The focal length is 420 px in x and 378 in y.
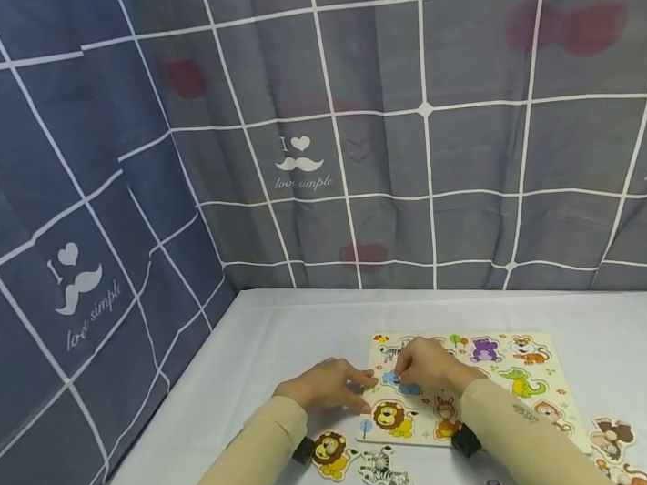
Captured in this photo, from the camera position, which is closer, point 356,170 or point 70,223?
point 70,223

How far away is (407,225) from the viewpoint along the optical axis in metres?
0.77

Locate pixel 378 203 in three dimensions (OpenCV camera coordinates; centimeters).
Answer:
(10.1, -8.0, 76.4)

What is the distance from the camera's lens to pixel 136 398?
0.62 m

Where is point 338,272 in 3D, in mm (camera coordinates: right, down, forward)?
(32, 70, 885)

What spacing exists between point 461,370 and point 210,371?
441mm

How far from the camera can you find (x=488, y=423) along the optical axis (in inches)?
17.75

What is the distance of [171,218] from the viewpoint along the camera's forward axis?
756 millimetres

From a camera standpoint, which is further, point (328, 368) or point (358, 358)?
point (358, 358)

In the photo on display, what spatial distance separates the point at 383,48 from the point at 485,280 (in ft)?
1.68

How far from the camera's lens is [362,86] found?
641 millimetres

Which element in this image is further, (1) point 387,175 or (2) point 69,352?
(1) point 387,175

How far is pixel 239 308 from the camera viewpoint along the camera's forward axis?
0.91m

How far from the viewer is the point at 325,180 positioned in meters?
0.76

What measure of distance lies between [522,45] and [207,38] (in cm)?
46.4

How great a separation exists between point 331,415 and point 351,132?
19.48 inches

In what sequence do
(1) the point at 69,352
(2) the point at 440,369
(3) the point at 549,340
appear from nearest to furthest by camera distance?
(1) the point at 69,352
(2) the point at 440,369
(3) the point at 549,340

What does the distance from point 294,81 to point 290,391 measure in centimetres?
51.2

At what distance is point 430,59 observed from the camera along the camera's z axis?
602 millimetres

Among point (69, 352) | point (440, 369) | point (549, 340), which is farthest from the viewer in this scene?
point (549, 340)

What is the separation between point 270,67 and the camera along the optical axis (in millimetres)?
670

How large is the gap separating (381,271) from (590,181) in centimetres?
41.4

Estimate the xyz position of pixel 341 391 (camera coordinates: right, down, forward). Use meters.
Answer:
(0.026, 0.229, 0.586)
